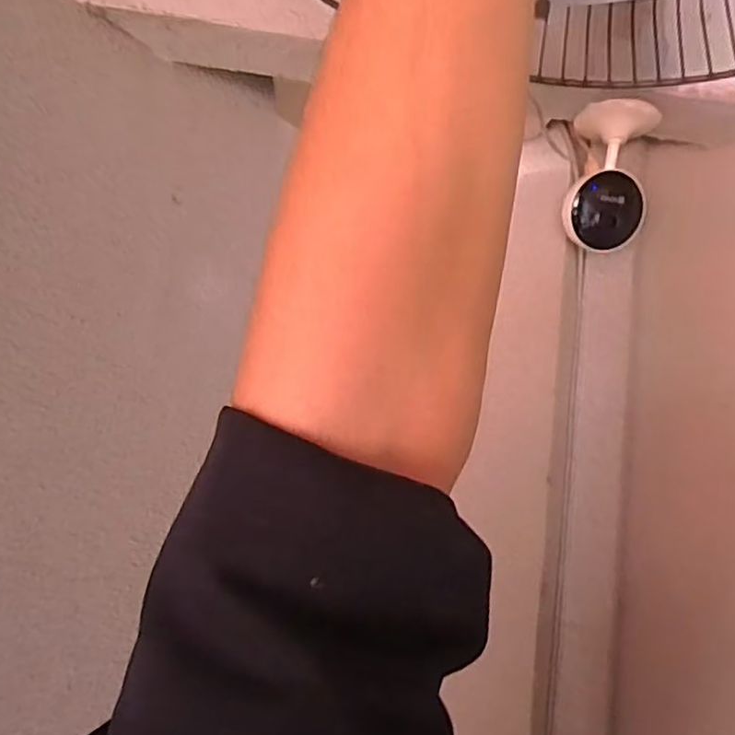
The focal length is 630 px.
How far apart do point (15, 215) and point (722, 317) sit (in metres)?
0.518

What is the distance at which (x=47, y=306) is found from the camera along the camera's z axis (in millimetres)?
406

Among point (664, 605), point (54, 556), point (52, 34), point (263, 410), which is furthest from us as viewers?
point (664, 605)

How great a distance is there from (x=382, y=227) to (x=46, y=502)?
0.347m

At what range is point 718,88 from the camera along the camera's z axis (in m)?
0.457

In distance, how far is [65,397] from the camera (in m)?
0.417

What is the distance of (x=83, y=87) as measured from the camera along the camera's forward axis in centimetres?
42.0

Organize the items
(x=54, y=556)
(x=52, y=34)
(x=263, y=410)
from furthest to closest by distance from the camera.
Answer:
(x=52, y=34) → (x=54, y=556) → (x=263, y=410)

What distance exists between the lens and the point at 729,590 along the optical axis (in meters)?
0.495

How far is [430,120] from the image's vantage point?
0.168m

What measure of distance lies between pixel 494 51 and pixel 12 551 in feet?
1.279

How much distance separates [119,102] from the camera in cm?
43.7

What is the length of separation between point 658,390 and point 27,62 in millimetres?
517

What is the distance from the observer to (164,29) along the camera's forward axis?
0.433 metres

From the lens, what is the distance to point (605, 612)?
0.519 meters

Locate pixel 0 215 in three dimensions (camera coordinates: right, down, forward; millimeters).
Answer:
(-222, -92, 381)

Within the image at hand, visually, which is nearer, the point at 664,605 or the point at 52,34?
the point at 52,34

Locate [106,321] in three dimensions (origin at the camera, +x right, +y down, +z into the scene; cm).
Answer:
(-18.0, -3.1, 43.4)

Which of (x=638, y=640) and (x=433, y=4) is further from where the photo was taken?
(x=638, y=640)

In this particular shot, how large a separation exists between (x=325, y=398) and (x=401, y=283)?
0.121 feet

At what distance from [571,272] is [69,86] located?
40.5 centimetres

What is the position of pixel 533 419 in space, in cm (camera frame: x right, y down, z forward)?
(14.1, 4.4, 53.2)

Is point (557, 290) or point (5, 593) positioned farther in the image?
point (557, 290)
